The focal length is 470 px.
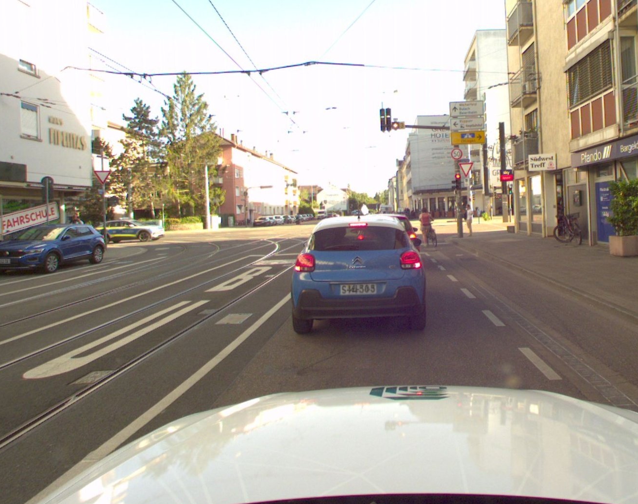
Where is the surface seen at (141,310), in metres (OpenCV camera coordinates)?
(-2.84, 0.91, 8.67)

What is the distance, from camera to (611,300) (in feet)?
20.5

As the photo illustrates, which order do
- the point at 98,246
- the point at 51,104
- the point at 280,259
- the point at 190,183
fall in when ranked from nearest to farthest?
the point at 280,259 < the point at 98,246 < the point at 51,104 < the point at 190,183

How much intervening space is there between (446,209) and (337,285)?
65.5 meters

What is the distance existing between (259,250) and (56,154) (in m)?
10.8

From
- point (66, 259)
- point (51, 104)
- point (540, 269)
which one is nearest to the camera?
point (540, 269)

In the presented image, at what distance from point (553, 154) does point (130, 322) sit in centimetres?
1476

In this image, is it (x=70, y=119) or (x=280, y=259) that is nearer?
(x=280, y=259)

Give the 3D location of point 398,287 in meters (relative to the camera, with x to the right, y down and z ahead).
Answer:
(1.00, 0.42, 5.64)

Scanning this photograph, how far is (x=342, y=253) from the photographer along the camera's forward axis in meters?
5.82

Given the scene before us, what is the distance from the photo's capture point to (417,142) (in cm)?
7134

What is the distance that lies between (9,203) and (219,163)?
161 feet

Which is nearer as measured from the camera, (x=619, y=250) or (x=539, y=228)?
(x=619, y=250)

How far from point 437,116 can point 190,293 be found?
67578 mm

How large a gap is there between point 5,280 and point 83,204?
169 feet

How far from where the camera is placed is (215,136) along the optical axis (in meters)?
62.5

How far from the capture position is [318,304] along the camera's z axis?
570 cm

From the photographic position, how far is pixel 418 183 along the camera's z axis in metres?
71.9

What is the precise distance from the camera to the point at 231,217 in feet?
231

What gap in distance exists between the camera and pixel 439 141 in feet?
232

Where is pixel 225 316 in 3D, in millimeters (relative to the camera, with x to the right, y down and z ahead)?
(-1307, 928, 7551)

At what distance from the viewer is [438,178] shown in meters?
71.2

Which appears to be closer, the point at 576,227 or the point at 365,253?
the point at 365,253
